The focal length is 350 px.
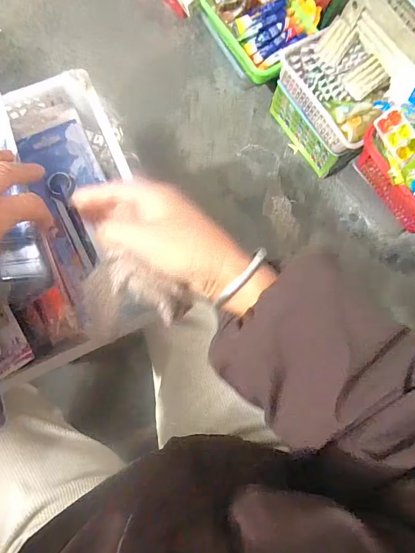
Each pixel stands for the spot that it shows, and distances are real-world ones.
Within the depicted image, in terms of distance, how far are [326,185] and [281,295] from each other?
1.009 feet

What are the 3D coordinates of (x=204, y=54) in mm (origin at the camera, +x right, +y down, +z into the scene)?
(-7, -598, 939)

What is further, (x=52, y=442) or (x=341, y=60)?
(x=341, y=60)

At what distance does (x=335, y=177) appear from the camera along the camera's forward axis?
2.933 feet

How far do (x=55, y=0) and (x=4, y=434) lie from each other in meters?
1.093

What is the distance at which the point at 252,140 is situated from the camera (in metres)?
0.934

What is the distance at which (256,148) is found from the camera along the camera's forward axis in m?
0.921

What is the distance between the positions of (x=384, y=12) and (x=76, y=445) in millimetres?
981

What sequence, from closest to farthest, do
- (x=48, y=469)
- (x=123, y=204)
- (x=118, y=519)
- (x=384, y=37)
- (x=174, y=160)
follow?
(x=118, y=519) < (x=123, y=204) < (x=48, y=469) < (x=384, y=37) < (x=174, y=160)

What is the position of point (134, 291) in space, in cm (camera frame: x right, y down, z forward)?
(-5.3, 1.1, 25.5)

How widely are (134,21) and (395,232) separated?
2.922 feet

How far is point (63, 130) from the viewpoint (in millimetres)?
389

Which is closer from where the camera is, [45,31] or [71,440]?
[71,440]

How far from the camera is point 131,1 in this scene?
0.952 m

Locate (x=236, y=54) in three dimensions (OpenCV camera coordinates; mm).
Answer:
(70, -539, 847)

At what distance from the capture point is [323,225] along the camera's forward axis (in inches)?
35.55

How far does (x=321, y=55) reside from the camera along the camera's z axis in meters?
0.770

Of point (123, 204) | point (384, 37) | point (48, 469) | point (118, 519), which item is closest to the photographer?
point (118, 519)

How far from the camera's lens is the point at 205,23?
0.864m

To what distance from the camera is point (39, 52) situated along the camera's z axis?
924 mm

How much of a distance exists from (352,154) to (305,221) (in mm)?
193

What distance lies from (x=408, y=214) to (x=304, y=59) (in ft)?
1.356
